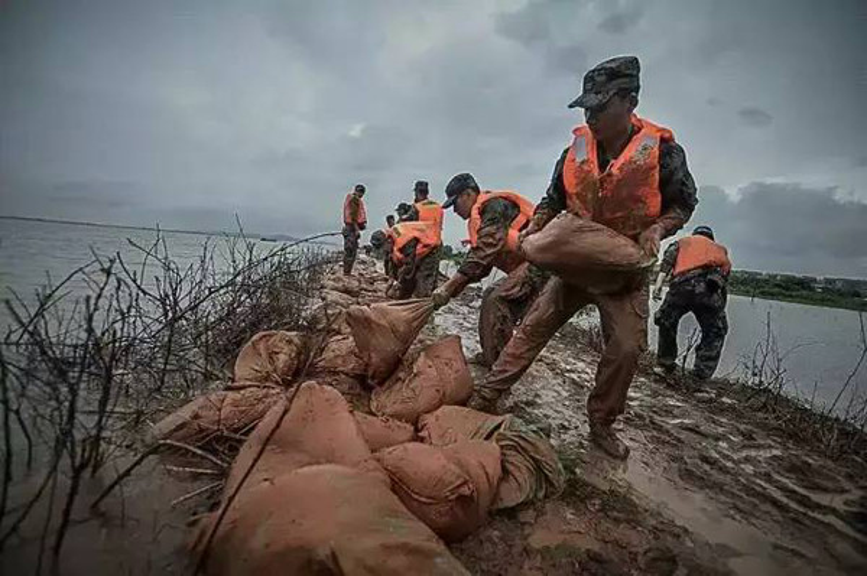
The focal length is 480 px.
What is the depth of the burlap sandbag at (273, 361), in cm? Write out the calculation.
Opposite edges: (236, 358), (303, 357)
Physical size ≈ 31.7 cm
Size in the image = √((303 − 236)² + (358 − 357)²) = 67 px
Distance = focal length × physical size ÷ size in the image = 480 × 31.7 ÷ 67 = 227.1 cm
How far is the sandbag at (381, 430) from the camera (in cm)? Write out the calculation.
Opposite edges: (359, 431), (415, 431)
Physical size ≈ 21.2 cm
Size in the image = 415 − 359 = 56 px
Distance = focal length × physical size ÷ size in the image = 480 × 21.2 ÷ 56 = 181.7 cm
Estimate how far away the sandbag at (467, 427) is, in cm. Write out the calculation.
Opposite edges: (417, 425), (503, 425)
Physical size ≈ 35.2 cm
Size in the image = 503 − 417 = 86 px
Distance = focal length × physical size ÷ size in the image = 480 × 35.2 ÷ 86 = 196.5 cm
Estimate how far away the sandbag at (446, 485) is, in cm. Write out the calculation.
Opposite edges: (376, 459), (500, 459)
Physical size ≈ 36.2 cm
Size in the image = 500 − 376 = 124 px
Distance = focal length × physical size ÷ size in the image = 480 × 36.2 ÷ 124 = 140.1 cm
